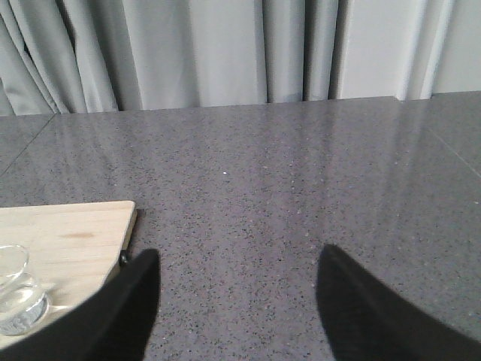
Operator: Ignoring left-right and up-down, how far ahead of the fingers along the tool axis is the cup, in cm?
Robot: Roughly 14.8 cm.
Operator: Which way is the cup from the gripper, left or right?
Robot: Left.
